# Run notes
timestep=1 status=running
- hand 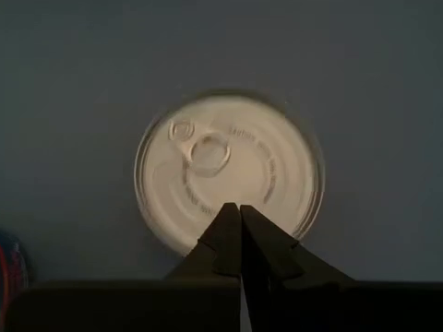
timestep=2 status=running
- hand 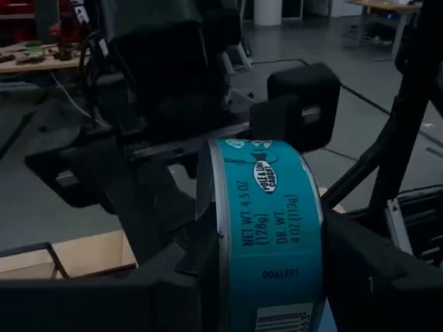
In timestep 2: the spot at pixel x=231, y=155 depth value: 98 millimetres
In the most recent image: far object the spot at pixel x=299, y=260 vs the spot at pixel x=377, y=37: The spot at pixel x=377, y=37
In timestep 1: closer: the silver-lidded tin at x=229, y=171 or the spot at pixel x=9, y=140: The silver-lidded tin at x=229, y=171
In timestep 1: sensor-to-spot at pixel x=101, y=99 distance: 200 millimetres
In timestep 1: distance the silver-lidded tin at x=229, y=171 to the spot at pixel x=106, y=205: 81 millimetres
